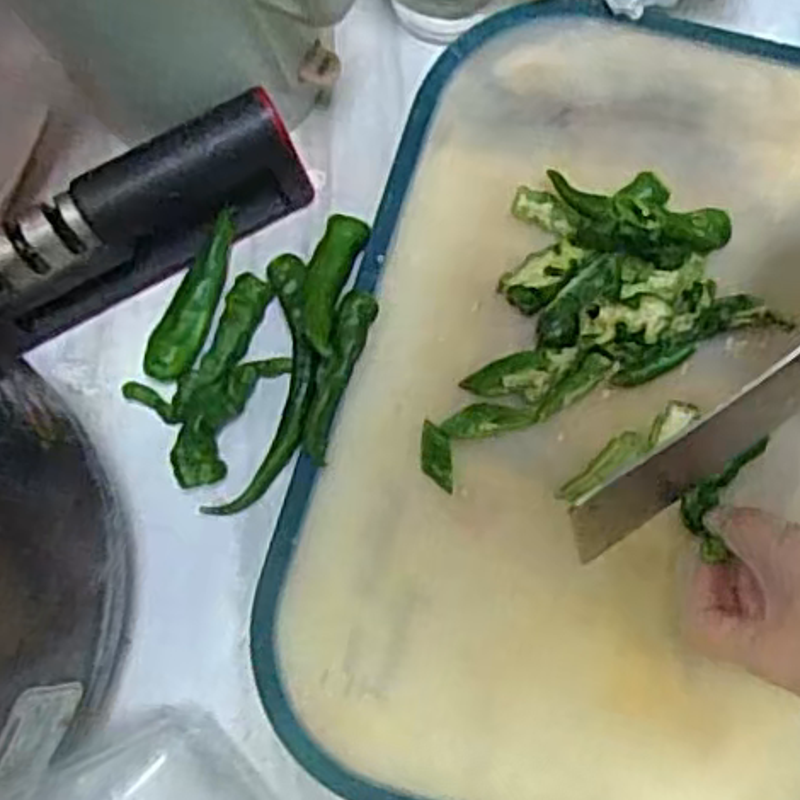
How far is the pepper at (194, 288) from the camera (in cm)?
51.7
